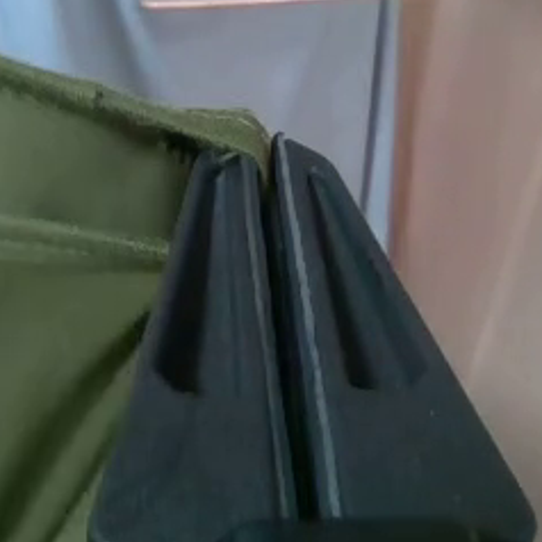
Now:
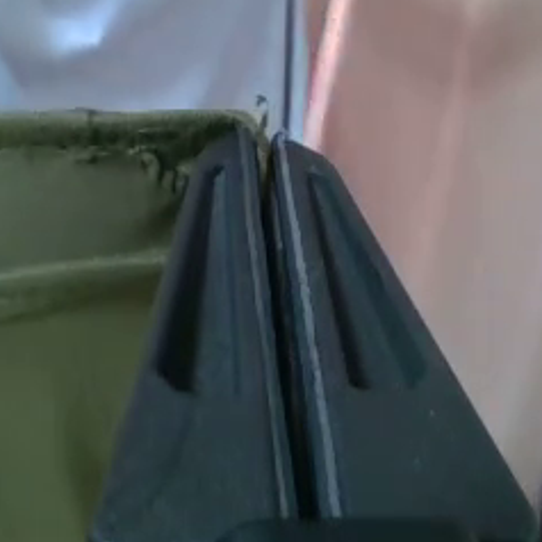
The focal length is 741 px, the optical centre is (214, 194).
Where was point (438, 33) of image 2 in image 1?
out of view
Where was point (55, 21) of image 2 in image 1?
out of view
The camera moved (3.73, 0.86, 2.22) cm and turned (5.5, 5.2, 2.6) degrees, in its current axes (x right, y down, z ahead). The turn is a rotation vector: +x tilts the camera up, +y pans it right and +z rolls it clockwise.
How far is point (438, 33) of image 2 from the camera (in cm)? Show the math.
In image 1: out of view, so can't triangulate
Depth by eye ~ 60.6 cm
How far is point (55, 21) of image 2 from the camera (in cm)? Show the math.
In image 1: out of view, so can't triangulate
Depth by eye ~ 39.8 cm
